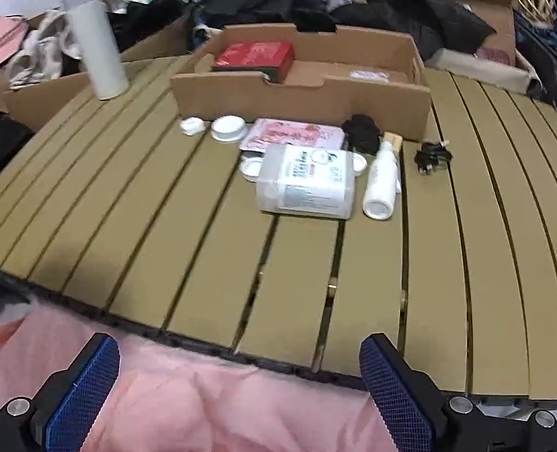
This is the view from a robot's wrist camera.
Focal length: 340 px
[request] Camera-to-white rectangular bottle at x=308, y=180 range in mm? No need to be exact. Just the number.
[reply] 276
[request] How far is the table at x=491, y=255 from where the picture was taken in mm? No need to be exact. Just the number.
[reply] 266
[request] Is the red box at x=256, y=56 or is the pink flat packet at x=292, y=133 the farther one from the camera?
[reply] red box
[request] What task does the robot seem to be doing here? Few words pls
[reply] sorting small items into a box
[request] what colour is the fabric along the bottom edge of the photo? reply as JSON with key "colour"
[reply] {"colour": "pink"}
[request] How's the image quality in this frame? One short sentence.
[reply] The scene is evenly lit, but the picture is a bit soft and low on fine detail.
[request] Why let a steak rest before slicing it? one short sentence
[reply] Resting helps the meat hold on to its juices when you cut it.
